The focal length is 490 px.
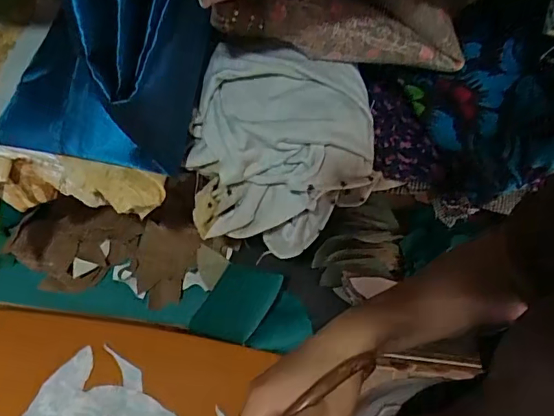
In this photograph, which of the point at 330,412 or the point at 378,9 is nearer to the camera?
the point at 330,412

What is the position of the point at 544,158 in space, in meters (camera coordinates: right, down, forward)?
(0.248, -0.046, 0.465)

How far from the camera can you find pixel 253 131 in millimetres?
462

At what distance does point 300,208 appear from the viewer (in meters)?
0.492

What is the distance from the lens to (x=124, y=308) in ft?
2.220

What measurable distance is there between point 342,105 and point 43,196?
1.096ft

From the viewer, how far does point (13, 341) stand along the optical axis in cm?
54.1

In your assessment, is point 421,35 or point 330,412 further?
point 421,35

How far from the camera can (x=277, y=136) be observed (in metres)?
0.454

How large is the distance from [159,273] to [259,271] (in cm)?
14.6

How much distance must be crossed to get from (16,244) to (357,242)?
498 millimetres

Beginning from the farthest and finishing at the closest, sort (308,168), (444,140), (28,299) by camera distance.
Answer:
(28,299)
(444,140)
(308,168)

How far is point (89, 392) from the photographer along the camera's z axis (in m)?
0.511

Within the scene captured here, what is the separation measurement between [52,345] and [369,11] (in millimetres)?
496

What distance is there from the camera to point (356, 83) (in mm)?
503

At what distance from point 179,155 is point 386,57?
1.282 ft

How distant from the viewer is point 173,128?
0.705m

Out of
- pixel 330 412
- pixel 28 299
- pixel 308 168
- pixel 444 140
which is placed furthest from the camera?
pixel 28 299

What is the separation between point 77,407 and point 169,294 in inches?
8.64

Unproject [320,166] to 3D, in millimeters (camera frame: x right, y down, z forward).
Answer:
(40, -38, 455)

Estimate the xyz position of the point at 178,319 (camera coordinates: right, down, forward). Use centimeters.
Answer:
(-13.9, 15.6, 68.2)

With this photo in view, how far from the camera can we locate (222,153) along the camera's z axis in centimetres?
47.8

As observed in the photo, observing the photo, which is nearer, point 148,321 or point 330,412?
point 330,412
